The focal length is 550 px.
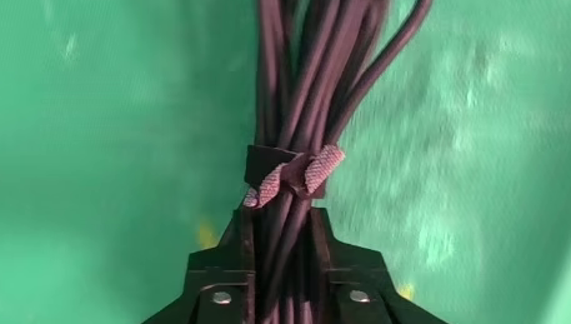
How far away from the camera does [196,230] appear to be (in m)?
0.172

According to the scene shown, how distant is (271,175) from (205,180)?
0.101 ft

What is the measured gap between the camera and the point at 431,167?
0.173 meters

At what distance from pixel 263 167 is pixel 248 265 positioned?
0.100 ft

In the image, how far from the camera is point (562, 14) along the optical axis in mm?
169

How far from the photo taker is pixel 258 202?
0.496 feet

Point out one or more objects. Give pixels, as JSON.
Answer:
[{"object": "data cable", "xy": [307, 75]}]

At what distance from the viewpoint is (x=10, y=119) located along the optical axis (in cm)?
16.6

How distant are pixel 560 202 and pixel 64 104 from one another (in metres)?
0.158

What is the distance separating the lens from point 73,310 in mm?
174

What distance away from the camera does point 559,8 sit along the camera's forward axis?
0.169 meters

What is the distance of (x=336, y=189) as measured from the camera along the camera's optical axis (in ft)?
0.569

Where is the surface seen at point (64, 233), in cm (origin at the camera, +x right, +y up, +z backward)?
(-7.2, -2.3, -17.0)

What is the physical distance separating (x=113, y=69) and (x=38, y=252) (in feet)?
0.210

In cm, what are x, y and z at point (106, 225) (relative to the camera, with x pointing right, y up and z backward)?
(-5.8, -2.1, -17.1)
